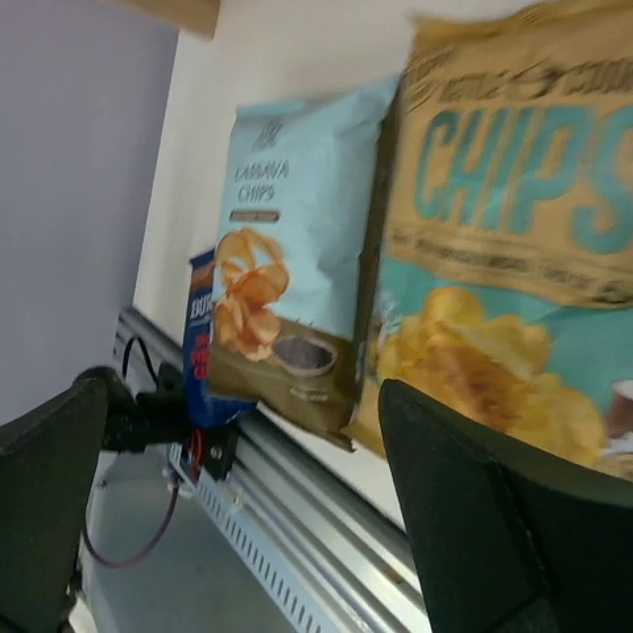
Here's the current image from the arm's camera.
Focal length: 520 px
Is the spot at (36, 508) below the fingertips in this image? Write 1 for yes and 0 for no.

1.

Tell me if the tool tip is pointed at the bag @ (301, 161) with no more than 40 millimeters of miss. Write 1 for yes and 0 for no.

0

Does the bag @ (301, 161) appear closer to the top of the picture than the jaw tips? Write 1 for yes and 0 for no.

1.

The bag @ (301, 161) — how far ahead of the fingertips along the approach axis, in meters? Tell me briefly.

The approach depth from the fingertips to the bag @ (301, 161) is about 0.240 meters.

